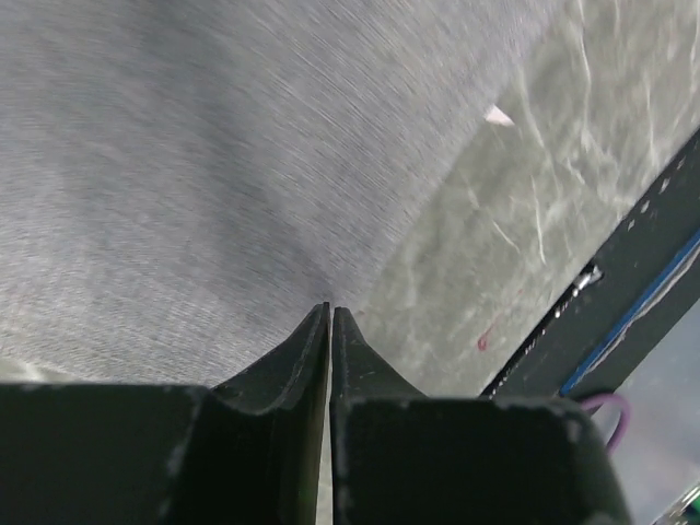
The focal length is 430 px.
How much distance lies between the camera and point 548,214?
20.1 cm

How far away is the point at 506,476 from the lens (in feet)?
0.098

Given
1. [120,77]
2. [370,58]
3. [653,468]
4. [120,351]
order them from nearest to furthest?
[120,77], [370,58], [120,351], [653,468]

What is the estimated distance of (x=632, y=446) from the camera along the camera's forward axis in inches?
15.57

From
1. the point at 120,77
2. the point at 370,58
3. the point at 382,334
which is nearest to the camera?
the point at 120,77

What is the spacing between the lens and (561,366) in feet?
0.896

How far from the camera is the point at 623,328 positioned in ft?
0.889

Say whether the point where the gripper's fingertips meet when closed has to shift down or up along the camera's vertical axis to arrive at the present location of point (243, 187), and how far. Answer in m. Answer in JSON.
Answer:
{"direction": "up", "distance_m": 0.043}

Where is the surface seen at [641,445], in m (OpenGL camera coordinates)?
(0.279, -0.172, -0.403)

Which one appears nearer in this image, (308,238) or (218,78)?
(218,78)

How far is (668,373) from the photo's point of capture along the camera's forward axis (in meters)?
0.337

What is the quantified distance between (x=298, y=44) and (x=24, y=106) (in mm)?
73

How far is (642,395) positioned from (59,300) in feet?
1.304

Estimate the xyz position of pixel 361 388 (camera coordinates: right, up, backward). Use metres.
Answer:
(0.002, -0.023, -0.078)

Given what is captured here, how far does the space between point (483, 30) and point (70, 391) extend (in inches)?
6.17

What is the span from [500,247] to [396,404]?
0.181m

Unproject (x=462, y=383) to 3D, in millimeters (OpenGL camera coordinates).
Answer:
(65, -68, -245)

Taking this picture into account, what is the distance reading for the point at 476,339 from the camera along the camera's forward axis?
0.229m

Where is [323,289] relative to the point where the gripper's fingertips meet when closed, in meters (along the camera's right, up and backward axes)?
(-0.004, 0.008, -0.024)

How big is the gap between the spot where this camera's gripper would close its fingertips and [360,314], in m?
0.041

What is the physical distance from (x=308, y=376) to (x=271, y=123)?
0.268 ft

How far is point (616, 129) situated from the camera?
0.189m

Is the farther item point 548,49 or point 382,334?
point 382,334

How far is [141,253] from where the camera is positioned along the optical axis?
0.138 meters

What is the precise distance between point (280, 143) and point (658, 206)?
0.210m

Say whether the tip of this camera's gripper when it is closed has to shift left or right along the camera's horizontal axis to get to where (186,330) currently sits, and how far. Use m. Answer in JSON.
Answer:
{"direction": "left", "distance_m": 0.054}
